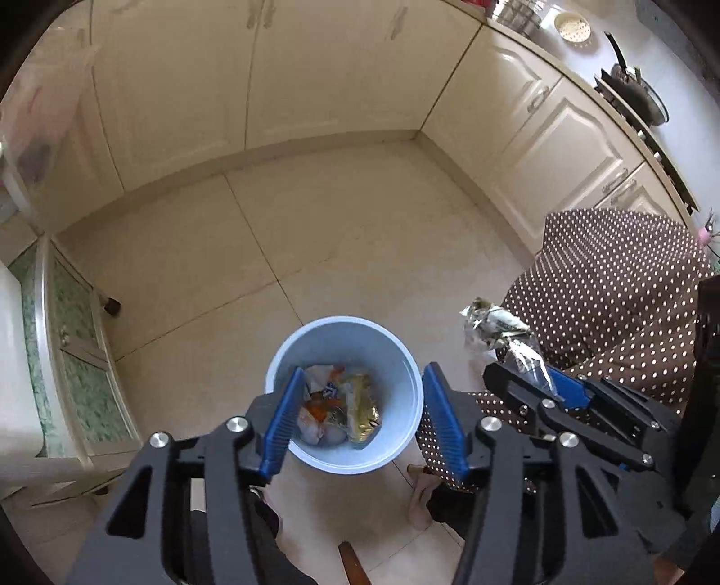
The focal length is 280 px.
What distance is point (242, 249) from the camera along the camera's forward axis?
72.2cm

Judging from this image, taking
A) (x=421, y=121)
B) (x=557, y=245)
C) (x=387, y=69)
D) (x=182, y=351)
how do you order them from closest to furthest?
(x=557, y=245), (x=182, y=351), (x=387, y=69), (x=421, y=121)

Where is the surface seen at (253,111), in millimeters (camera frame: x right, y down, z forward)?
(-334, -578, 654)

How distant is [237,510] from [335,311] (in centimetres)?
68.5

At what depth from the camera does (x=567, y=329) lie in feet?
0.92

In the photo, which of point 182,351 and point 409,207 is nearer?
point 182,351

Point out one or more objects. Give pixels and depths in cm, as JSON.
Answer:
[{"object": "blue bin", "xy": [391, 420], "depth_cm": 47.3}]

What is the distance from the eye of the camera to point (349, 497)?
53.7 cm

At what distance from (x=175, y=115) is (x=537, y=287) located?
3.020 ft

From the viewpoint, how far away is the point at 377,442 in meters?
0.45

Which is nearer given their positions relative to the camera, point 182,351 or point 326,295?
point 182,351

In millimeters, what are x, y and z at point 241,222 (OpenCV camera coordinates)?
(-360, -233, 753)

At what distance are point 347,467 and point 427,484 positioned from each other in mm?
338

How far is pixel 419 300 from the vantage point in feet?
2.73

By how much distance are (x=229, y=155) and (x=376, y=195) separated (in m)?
0.55

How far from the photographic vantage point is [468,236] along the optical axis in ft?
3.42

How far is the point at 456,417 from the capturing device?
0.286ft

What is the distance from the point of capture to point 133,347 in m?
0.52
